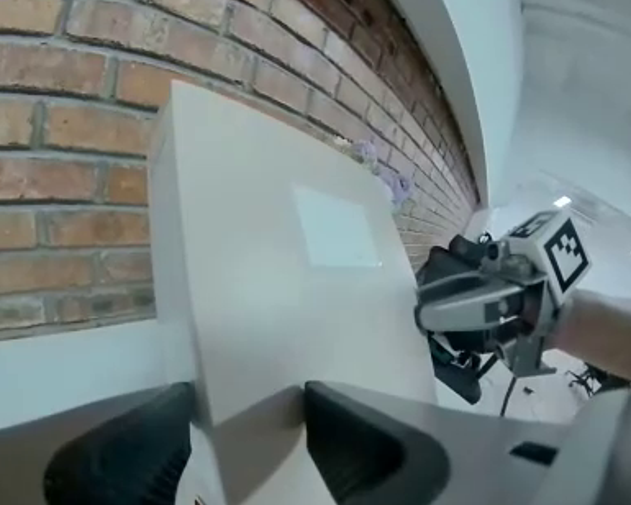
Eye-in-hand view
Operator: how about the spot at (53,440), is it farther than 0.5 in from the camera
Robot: Yes.
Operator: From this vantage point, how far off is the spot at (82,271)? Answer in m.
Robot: Roughly 0.226 m.
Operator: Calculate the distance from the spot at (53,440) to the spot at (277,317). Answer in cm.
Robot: Roughly 8.9 cm.
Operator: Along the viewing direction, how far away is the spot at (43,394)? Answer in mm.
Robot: Roughly 144 mm.
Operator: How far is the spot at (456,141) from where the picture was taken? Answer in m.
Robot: Roughly 1.183 m.
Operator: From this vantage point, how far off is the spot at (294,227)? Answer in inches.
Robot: Roughly 5.0 in.
